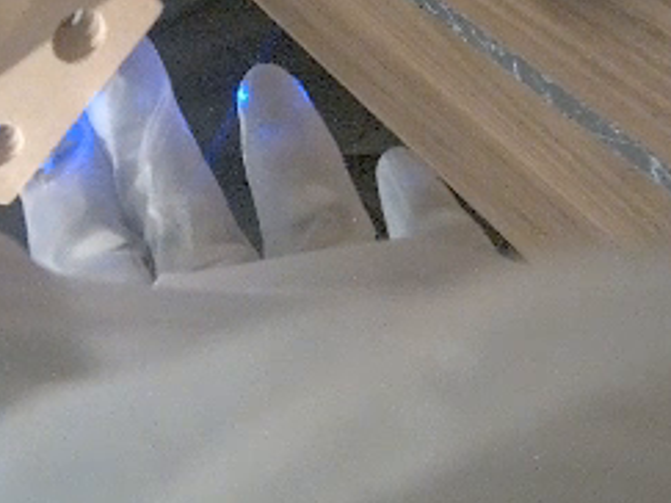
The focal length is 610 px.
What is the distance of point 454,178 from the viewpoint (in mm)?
520

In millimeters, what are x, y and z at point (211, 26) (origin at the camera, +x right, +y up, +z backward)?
(-144, 235, -678)

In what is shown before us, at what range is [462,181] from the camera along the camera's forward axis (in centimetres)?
50.1

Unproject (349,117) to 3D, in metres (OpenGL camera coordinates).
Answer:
(0.008, 0.118, -0.600)

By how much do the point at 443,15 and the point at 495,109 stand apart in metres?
0.06

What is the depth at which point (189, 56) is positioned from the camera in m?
0.68

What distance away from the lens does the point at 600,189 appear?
1.027 feet

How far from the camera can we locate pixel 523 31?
26.0cm

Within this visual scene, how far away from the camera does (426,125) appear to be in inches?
18.55

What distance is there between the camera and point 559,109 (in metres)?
0.28

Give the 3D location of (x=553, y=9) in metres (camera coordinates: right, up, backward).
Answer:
(0.073, 0.078, -0.231)

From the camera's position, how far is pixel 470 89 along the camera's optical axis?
348 millimetres

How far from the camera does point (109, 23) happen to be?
0.389 feet
